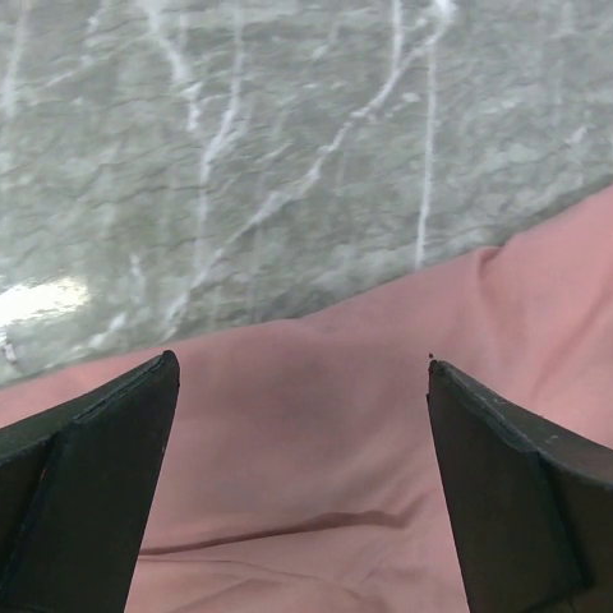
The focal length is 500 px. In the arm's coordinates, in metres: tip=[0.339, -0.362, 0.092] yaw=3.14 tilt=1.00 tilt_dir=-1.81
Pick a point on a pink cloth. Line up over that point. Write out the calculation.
Pink cloth: pixel (299, 503)
Going straight down, the gripper lands at: (256, 362)
Gap right in the image ≈ 0.022 m
Gap up in the image ≈ -0.062 m
Image right, in the arm's axes = (cos(yaw), sin(yaw)) = (cos(3.14), sin(3.14)) = (-1.000, 0.002)
Image up, in the arm's axes = (-sin(yaw), cos(yaw)) = (-0.002, -1.000)
Move = gap right · image right + gap up · image up = 0.022 · (-1.000, 0.002) + (-0.062) · (-0.002, -1.000) = (-0.022, 0.062) m
Goal = tip + move = (0.339, -0.362) + (-0.022, 0.062) = (0.317, -0.300) m
Distance to move = √((-0.022)² + 0.062²) = 0.066 m
Already lined up (within 0.02 m)? 0.066 ≥ 0.02, so no
